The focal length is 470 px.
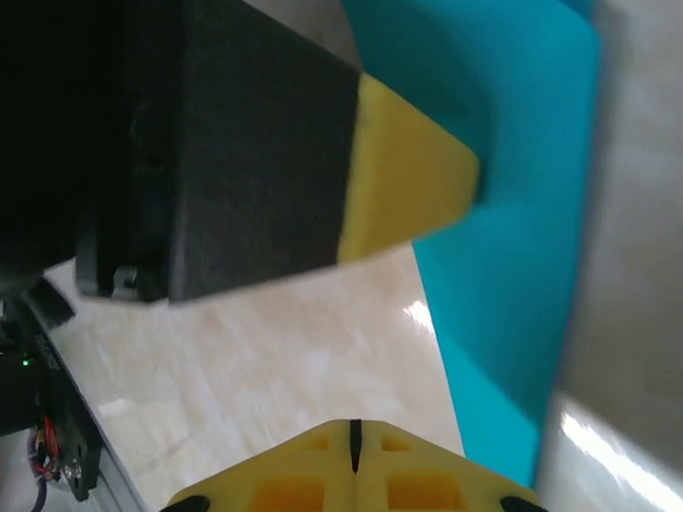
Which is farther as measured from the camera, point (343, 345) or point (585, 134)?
point (343, 345)

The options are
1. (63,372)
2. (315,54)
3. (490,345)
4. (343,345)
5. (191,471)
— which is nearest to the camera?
(315,54)

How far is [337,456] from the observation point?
2.92 inches

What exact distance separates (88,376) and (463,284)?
0.978ft

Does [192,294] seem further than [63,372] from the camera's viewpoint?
No

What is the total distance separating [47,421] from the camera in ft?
1.170

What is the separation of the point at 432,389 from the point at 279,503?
0.221 ft

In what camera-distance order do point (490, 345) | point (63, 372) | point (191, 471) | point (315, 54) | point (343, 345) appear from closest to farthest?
1. point (315, 54)
2. point (490, 345)
3. point (343, 345)
4. point (191, 471)
5. point (63, 372)

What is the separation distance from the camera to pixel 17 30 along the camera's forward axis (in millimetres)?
68

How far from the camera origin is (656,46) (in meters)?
0.086

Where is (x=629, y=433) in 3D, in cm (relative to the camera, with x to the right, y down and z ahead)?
(6.1, 3.8, 9.5)

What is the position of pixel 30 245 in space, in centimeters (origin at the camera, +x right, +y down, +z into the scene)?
(-5.8, -0.2, 8.7)

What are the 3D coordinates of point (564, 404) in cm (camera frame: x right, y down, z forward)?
(5.1, 3.4, 10.4)

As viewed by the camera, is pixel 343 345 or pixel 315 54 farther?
pixel 343 345

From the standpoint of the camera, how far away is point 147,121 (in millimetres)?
87

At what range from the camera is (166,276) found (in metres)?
0.091

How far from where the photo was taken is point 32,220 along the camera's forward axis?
8.8 cm

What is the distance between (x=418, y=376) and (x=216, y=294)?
0.222 ft

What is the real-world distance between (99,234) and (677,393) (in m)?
0.119

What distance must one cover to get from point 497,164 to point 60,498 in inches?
18.00

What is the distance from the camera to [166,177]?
0.285ft

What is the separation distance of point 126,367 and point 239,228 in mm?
228

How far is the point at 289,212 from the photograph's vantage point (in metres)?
0.086
